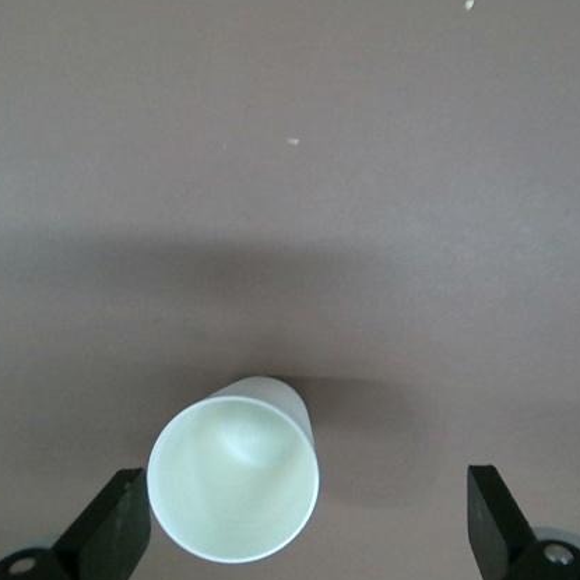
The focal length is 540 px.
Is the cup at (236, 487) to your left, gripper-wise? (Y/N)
Y

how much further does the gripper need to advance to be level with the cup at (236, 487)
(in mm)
Roughly 122 millimeters.

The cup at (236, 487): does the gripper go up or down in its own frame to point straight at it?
Down.

